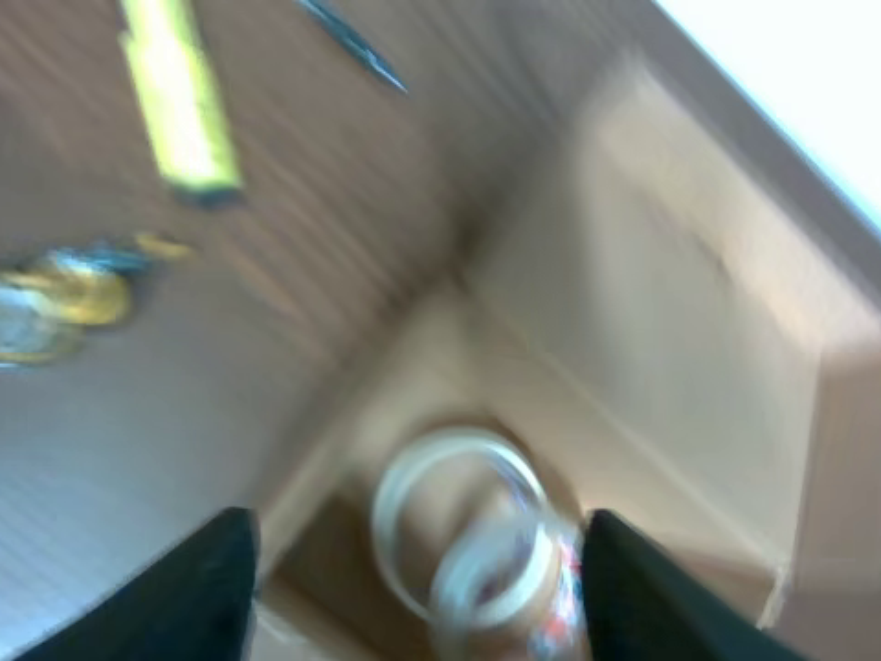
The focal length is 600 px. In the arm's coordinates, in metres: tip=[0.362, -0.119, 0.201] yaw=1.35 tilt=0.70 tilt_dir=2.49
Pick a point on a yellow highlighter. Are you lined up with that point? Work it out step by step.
Yellow highlighter: pixel (175, 81)
Spot straight below the gripper: (267, 468)
Gap right in the image ≈ -0.055 m
Gap up in the image ≈ 0.189 m
Image right, in the arm's axes = (cos(yaw), sin(yaw)) = (cos(1.35), sin(1.35)) = (0.219, 0.976)
Image up, in the arm's axes = (-sin(yaw), cos(yaw)) = (-0.976, 0.219)
Move = gap right · image right + gap up · image up = -0.055 · (0.219, 0.976) + 0.189 · (-0.976, 0.219) = (-0.197, -0.012) m
Goal = tip + move = (0.362, -0.119) + (-0.197, -0.012) = (0.165, -0.131) m
Length of the move = √((-0.197)² + (-0.012)²) = 0.197 m
Lined up (within 0.02 m)? 0.197 ≥ 0.02, so no
